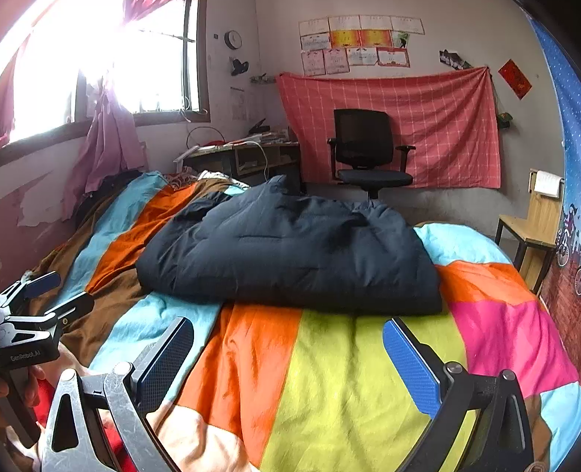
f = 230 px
Question: Do you think point (263, 160) or the jacket located at (292, 252) is closer to the camera? Tell me briefly.
Answer: The jacket located at (292, 252) is closer to the camera.

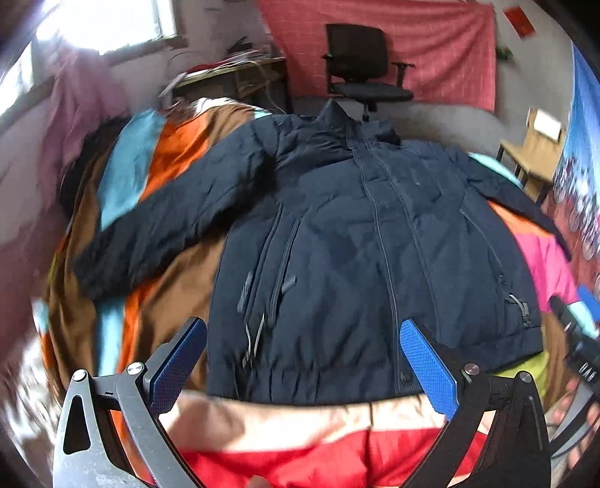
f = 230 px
Question: Do you think point (335, 227) or the multicoloured patchwork quilt located at (169, 150) is closer to the camera? Tell me briefly.
Answer: Point (335, 227) is closer to the camera.

